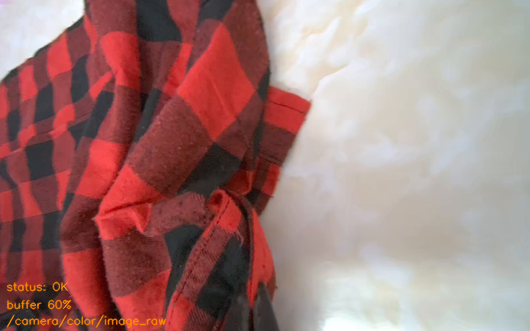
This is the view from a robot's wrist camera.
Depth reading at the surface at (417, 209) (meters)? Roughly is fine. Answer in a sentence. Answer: The z-distance from the camera to the surface at (417, 209) is 0.12 m.
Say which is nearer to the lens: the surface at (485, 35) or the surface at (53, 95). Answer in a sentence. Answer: When the surface at (485, 35) and the surface at (53, 95) are compared by distance to the camera, the closer is the surface at (485, 35).
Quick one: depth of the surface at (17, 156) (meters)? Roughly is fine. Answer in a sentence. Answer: In camera coordinates, the surface at (17, 156) has a depth of 0.25 m.
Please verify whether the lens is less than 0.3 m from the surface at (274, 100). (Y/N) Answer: Y
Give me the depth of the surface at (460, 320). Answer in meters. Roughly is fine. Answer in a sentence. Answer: The range from the camera to the surface at (460, 320) is 0.11 m.
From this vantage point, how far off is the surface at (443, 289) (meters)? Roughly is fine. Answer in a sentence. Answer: The distance from the camera to the surface at (443, 289) is 0.11 m.
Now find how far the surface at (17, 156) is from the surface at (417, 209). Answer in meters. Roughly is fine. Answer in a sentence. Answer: The estimated distance from the surface at (17, 156) to the surface at (417, 209) is 0.41 m.
